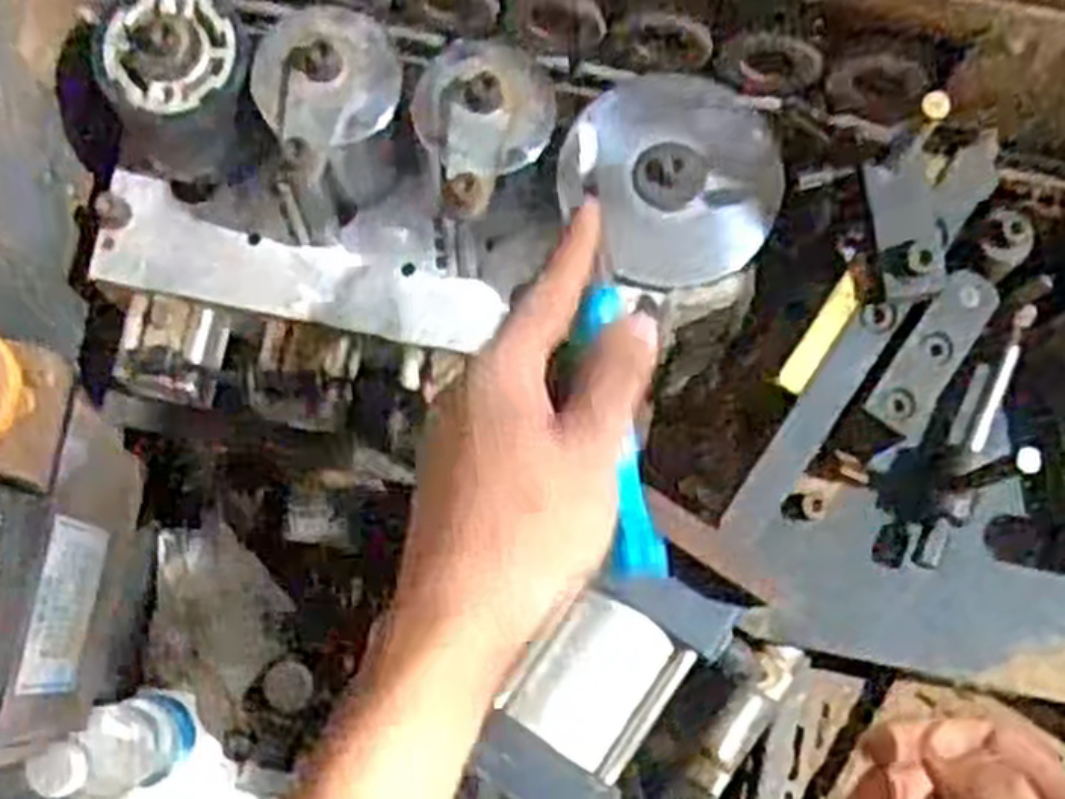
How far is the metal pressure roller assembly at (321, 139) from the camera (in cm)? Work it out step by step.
Edge pixels: (327, 5), (327, 238)
Real size ~ 10.8 cm
Size in pixels = 238 - 5 = 233 px
Focal length ~ 1210 px
Distance = focal length * real size / size in pixels = 1210 * 10.8 / 233 = 56.1 cm
